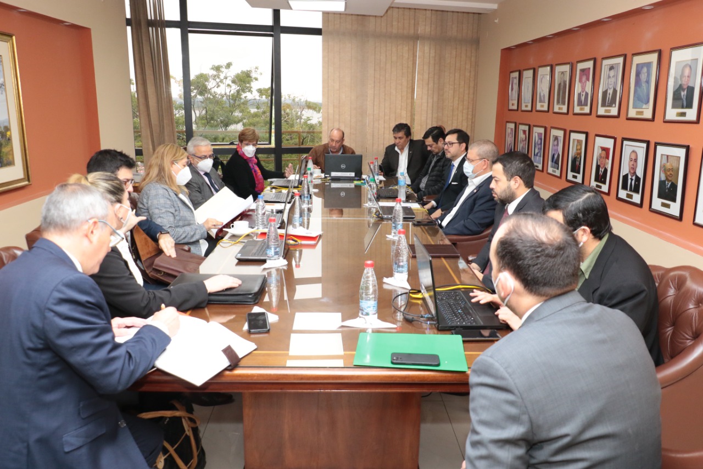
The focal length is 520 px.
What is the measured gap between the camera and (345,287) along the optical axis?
2516 millimetres

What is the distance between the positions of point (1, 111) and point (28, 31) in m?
0.94

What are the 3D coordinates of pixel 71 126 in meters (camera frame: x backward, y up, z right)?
(-5.39, 1.12, -2.90)

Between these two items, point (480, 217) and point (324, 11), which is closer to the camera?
point (480, 217)

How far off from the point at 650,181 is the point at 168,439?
3946 millimetres

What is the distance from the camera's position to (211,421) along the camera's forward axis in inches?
112

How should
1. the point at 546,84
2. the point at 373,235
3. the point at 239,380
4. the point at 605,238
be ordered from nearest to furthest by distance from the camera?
the point at 239,380, the point at 605,238, the point at 373,235, the point at 546,84

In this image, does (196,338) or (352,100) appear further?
(352,100)

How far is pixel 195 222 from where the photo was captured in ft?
12.2

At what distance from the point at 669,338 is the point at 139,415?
7.16ft

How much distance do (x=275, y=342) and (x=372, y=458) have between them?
0.77m

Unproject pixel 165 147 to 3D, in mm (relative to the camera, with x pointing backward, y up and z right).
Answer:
(-3678, 614, -1320)

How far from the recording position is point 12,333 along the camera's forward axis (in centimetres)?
142

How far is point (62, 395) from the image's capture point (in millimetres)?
1473

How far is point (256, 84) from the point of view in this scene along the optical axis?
25.2 feet

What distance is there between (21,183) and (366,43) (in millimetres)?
5051

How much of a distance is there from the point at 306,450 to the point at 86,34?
524 centimetres

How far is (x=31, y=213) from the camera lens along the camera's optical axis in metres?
4.61

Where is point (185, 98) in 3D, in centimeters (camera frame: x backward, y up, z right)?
(-750, 197, -239)

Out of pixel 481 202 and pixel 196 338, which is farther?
pixel 481 202

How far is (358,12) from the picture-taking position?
7238 mm

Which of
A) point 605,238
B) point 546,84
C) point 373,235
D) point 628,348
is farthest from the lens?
point 546,84

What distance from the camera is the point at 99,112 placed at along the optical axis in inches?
227
